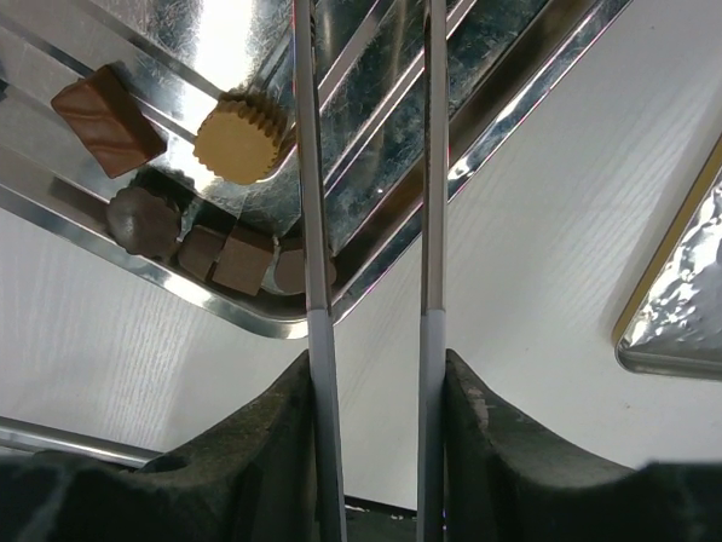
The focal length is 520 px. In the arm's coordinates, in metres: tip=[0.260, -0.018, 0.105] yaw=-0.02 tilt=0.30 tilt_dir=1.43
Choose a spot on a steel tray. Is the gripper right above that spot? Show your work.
Steel tray: at (191, 48)
Going straight down, the gripper lands at: (373, 214)
Offset right in the image ≈ -0.064 m
Offset up in the image ≈ 0.068 m
Image right, in the arm's axes = (cos(yaw), sin(yaw)) = (cos(-0.02), sin(-0.02)) = (1.000, -0.020)
Image up, in the arm's axes = (-sin(yaw), cos(yaw)) = (0.020, 1.000)
Move = offset right × image right + offset up × image up = -0.064 × (1.000, -0.020) + 0.068 × (0.020, 1.000) = (-0.063, 0.069) m
Goal = tip + move = (0.260, -0.018) + (-0.063, 0.069) = (0.197, 0.051) m
Distance to move = √((-0.063)² + 0.069²) = 0.093 m
Lined up (within 0.02 m)? 0.093 ≥ 0.02, so no
